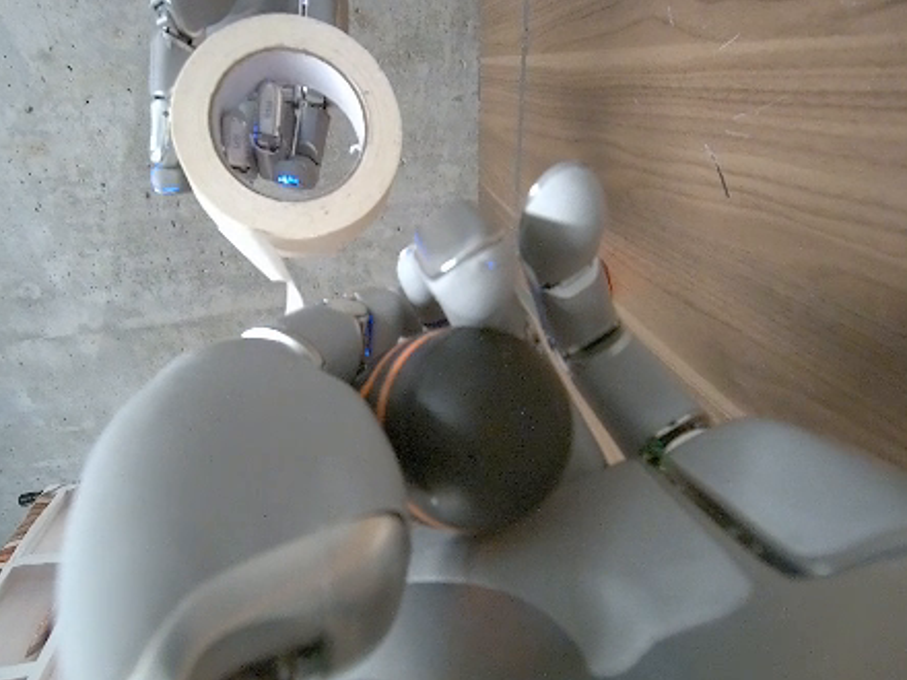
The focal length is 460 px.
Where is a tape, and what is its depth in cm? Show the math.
Position in the image: (289, 48)
Endpoints: (206, 212), (373, 62)
Apparent size = sqrt((373 - 206)^2 + (212 - 62)^2) = 224 px
Real size: about 11.7 cm
Distance = focal length * real size / apparent size = 460 * 11.7 / 224 = 24.0 cm
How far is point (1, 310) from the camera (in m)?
0.88
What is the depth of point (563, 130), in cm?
47.1
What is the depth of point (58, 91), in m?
0.73
